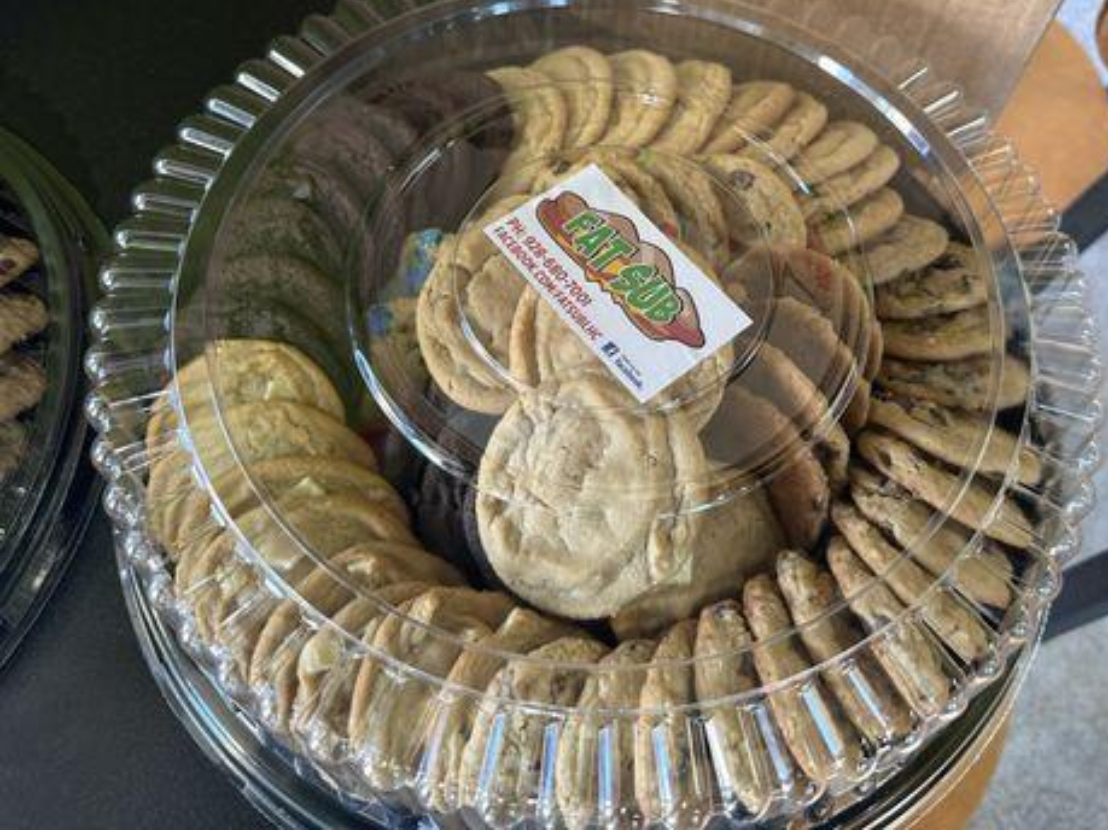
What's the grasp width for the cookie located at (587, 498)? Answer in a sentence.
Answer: Width-wise, the cookie located at (587, 498) comes in at 3.0 inches.
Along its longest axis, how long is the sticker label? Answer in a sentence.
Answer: Taking its longest dimension, the sticker label measures about 3.4 inches.
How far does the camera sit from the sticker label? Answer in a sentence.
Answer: From the lens, the sticker label is about 25.2 inches away.
